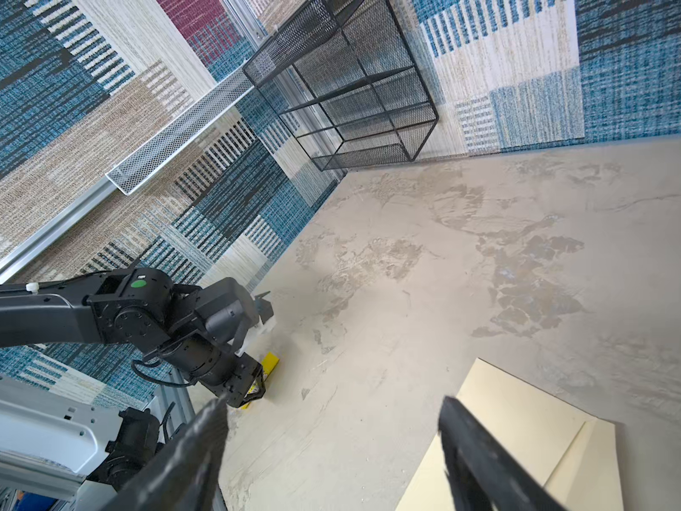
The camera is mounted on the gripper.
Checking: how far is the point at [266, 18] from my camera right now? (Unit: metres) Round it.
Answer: 0.70 m
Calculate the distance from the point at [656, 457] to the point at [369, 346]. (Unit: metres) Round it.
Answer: 0.30 m
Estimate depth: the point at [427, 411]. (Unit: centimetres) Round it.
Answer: 34 cm
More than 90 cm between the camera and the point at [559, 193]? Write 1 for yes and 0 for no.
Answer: 0
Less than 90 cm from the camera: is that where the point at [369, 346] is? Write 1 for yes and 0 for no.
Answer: 1
